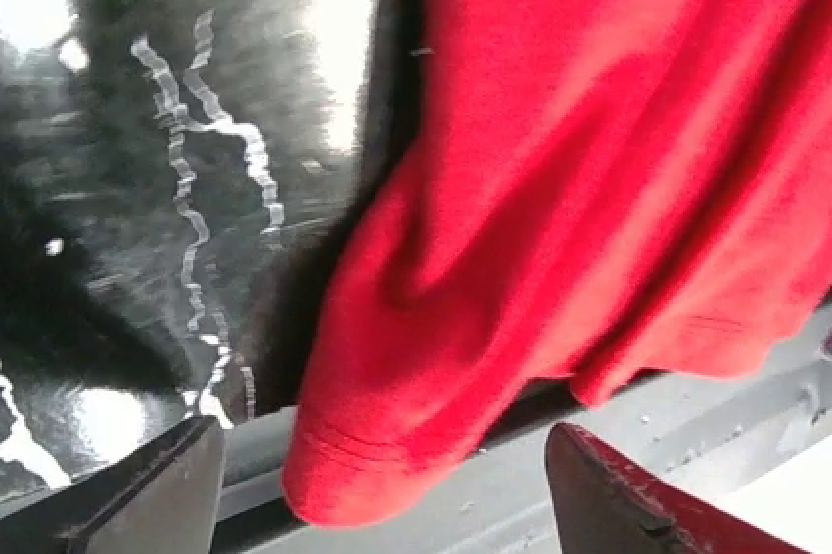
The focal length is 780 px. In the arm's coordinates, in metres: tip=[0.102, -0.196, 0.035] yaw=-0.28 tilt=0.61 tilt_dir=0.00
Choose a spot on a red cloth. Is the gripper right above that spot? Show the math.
Red cloth: at (693, 62)
Spot straight below the gripper: (354, 404)
Error right in the image ≈ 0.085 m
Error up in the image ≈ 0.052 m
Image right, in the arm's axes = (cos(yaw), sin(yaw)) = (cos(-0.28), sin(-0.28)) = (0.961, -0.276)
Image up, in the arm's axes = (-sin(yaw), cos(yaw)) = (0.276, 0.961)
Move = error right × image right + error up × image up = 0.085 × (0.961, -0.276) + 0.052 × (0.276, 0.961) = (0.096, 0.027) m
Target = tip + move = (0.102, -0.196) + (0.096, 0.027) = (0.198, -0.169) m
Length of the move = √(0.096² + 0.027²) = 0.100 m
Lined up (within 0.02 m)? 0.100 ≥ 0.02, so no
